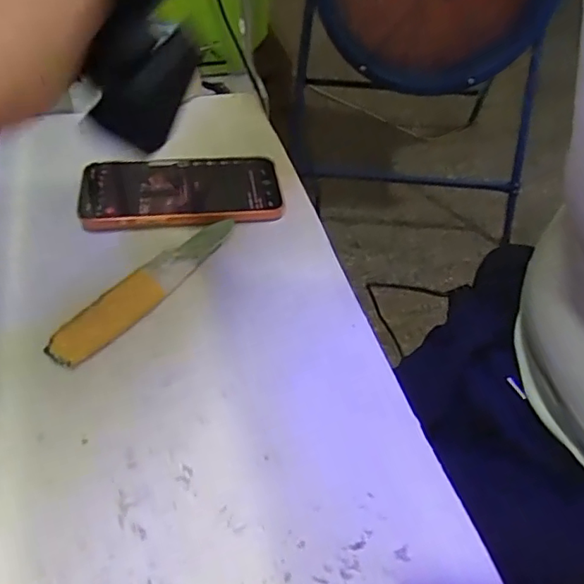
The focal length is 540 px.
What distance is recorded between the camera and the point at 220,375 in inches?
13.63

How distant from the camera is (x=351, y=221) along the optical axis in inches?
59.82

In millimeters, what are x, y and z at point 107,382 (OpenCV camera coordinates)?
(-115, 57, 335)

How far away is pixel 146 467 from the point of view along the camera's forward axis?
30.0 centimetres

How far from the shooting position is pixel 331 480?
30.2 centimetres

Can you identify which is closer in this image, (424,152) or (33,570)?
(33,570)

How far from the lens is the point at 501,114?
1.765 m

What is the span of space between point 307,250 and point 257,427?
15.3 cm

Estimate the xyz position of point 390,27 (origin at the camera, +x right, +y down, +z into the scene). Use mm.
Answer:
(233, -624, 1268)

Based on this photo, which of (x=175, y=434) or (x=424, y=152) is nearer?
(x=175, y=434)

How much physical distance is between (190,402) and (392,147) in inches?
61.40

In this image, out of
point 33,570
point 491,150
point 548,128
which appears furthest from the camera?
point 548,128

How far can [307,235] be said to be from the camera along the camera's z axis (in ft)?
1.401

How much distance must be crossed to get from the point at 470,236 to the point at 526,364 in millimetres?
1100

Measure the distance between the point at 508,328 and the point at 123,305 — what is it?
0.316m

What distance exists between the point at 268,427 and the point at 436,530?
10.8 cm

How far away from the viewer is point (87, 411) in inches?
12.60

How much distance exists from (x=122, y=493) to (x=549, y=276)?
0.322 meters

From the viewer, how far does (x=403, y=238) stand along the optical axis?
58.49 inches

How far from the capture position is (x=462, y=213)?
4.963ft

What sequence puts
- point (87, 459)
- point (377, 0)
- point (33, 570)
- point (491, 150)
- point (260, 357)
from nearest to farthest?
1. point (33, 570)
2. point (87, 459)
3. point (260, 357)
4. point (377, 0)
5. point (491, 150)

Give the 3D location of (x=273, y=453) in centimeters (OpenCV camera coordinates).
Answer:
(-1.1, 9.4, 31.2)

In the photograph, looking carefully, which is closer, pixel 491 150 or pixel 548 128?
pixel 491 150
